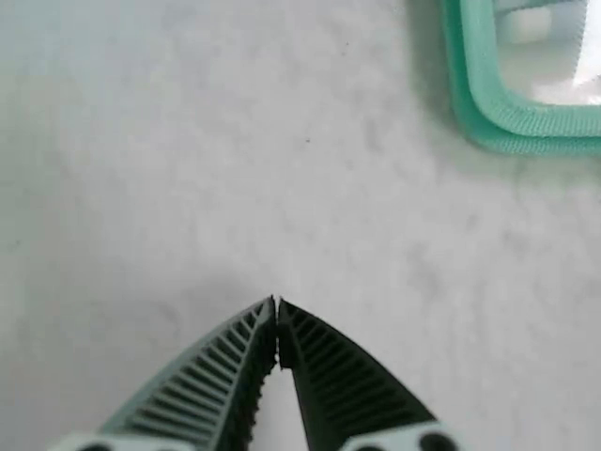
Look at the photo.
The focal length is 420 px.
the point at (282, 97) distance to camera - 191 mm.
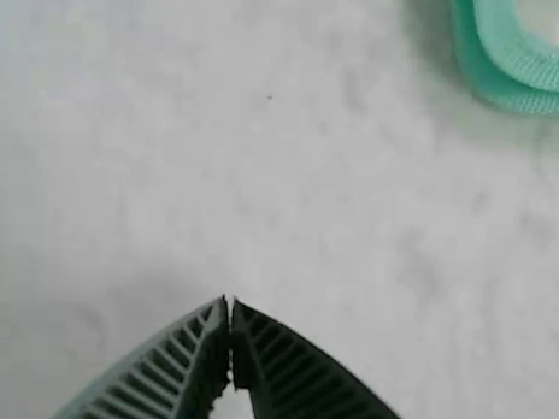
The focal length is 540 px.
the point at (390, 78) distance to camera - 189 mm.
